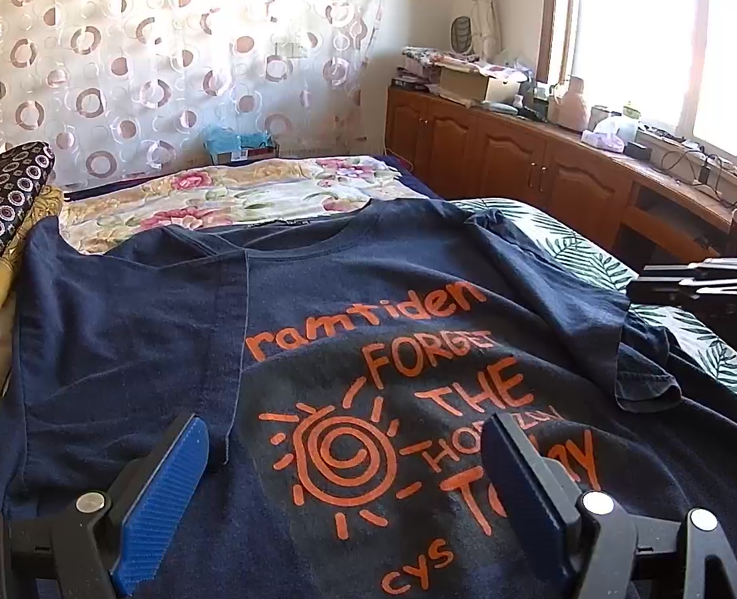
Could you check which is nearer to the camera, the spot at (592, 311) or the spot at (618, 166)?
The spot at (592, 311)

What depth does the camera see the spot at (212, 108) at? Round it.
170 cm

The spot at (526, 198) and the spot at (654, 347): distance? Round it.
133 cm

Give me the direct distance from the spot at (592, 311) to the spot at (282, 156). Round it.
192 cm

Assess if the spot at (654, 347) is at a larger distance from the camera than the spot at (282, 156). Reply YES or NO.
NO

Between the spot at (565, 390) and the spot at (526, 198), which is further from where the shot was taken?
The spot at (526, 198)

